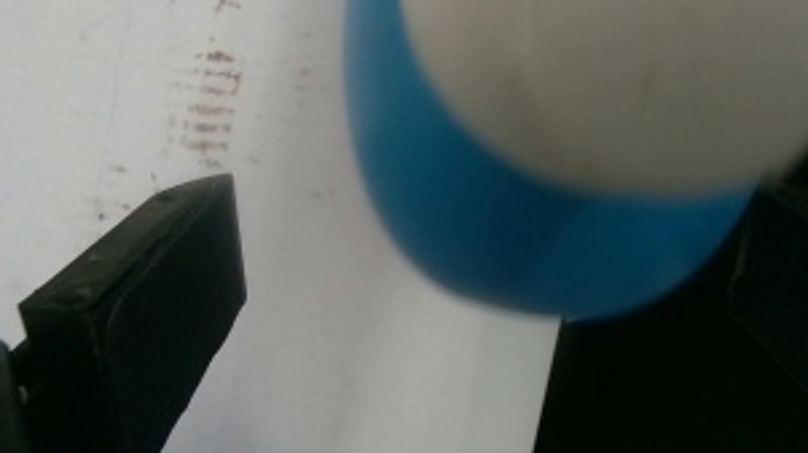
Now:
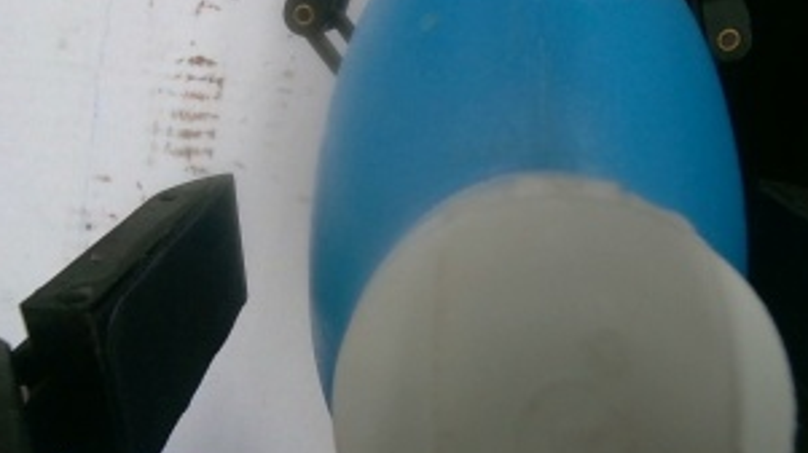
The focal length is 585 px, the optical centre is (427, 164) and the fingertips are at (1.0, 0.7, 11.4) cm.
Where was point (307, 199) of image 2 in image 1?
[321, 194]
